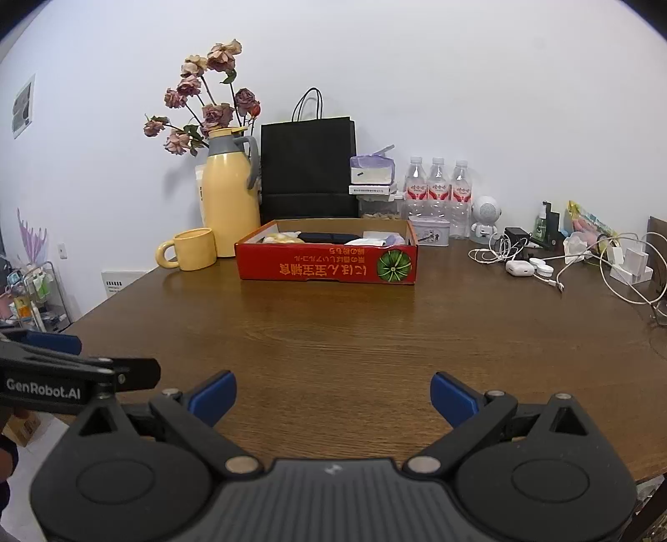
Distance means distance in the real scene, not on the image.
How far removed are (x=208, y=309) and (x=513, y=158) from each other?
0.855 m

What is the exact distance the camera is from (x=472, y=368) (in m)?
0.315

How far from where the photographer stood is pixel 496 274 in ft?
1.839

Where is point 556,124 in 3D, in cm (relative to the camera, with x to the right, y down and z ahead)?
(64.4, -51.1, 62.5)

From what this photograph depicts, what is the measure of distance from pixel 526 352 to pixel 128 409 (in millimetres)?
395

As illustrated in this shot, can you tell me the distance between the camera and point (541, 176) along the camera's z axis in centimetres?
70.7

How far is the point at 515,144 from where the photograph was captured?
0.689 metres

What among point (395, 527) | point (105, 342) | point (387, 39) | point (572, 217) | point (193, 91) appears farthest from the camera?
point (572, 217)

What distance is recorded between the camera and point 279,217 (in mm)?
809

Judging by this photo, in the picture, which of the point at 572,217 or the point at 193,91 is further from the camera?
the point at 572,217

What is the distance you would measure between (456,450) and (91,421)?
0.094 metres

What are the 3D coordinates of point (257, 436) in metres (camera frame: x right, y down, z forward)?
(-0.068, 0.118, 0.245)

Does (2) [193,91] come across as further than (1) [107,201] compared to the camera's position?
No

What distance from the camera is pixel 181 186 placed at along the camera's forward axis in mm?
931

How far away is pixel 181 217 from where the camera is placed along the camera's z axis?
3.223ft

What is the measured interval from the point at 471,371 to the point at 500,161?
696 millimetres

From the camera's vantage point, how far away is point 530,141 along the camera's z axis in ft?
2.208

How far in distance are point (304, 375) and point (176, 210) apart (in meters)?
0.934

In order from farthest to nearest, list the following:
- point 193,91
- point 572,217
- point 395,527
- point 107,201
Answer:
1. point 107,201
2. point 572,217
3. point 193,91
4. point 395,527

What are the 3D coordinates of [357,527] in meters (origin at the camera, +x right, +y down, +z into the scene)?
(0.004, 0.036, 0.040)

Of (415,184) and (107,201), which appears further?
(107,201)

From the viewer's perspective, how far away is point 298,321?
1.389 ft

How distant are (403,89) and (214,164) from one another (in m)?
0.535
